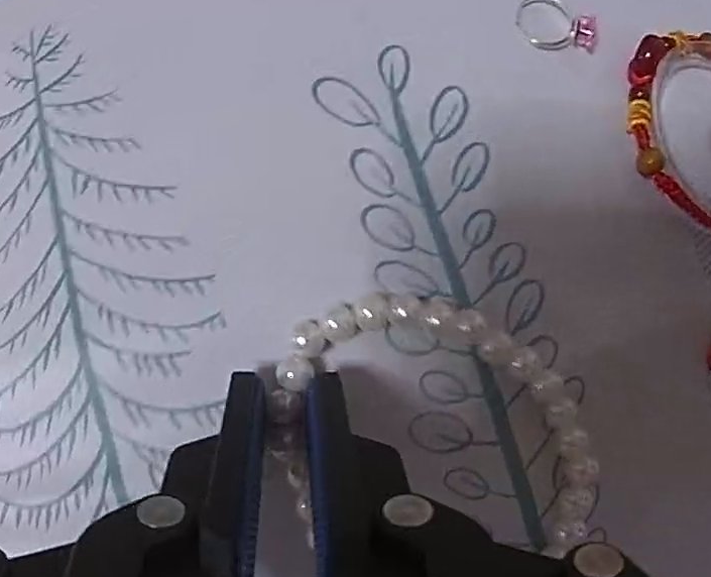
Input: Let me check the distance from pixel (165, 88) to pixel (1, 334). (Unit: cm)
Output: Straight-line distance, pixel (165, 88) to pixel (1, 334): 7.2 cm.
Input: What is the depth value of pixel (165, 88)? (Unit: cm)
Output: The depth at pixel (165, 88) is 14.1 cm.
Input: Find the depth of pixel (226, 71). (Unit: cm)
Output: Seen from the camera, pixel (226, 71) lies at a depth of 14.3 cm.
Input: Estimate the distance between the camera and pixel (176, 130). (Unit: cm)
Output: The estimated depth of pixel (176, 130) from the camera is 13.9 cm.
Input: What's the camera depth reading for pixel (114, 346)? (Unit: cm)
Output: The distance from the camera to pixel (114, 346) comes out to 13.0 cm.
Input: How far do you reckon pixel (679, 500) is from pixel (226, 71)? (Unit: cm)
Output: The 3D distance between pixel (679, 500) and pixel (226, 71) comes to 15.8 cm.
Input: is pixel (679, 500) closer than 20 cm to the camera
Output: Yes.
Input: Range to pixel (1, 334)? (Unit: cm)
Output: The distance between the lens and pixel (1, 334) is 12.7 cm.
